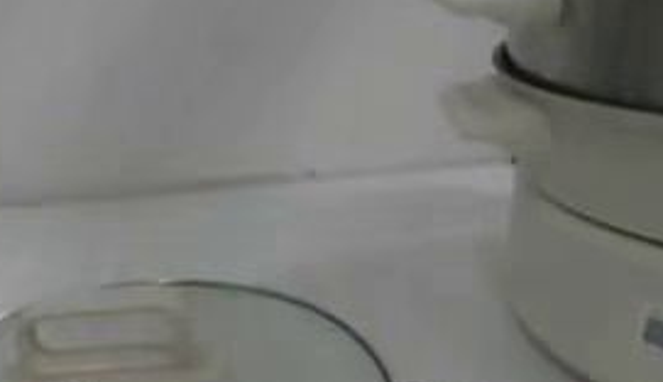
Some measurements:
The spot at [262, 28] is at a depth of 67.7 centimeters.
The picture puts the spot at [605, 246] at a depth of 37.4 centimeters.
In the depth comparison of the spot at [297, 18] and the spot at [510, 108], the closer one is the spot at [510, 108].
